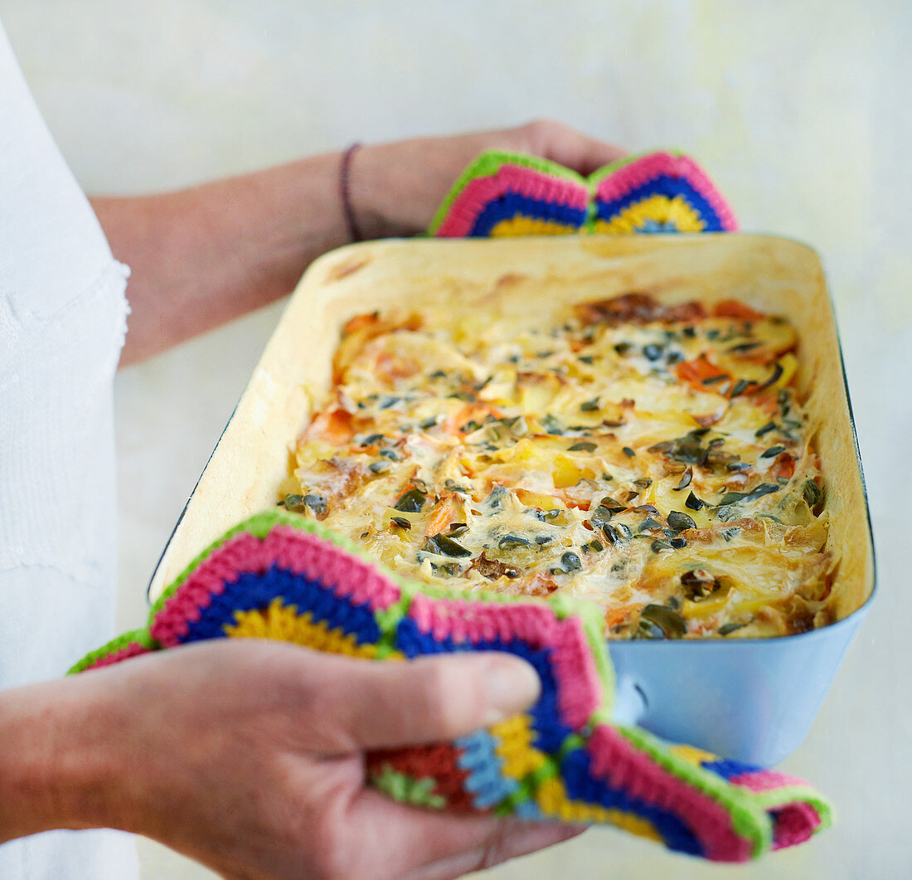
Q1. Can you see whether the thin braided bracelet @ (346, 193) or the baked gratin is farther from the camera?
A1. It's the thin braided bracelet.

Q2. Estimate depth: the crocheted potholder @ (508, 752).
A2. I'd estimate 36.5 cm.

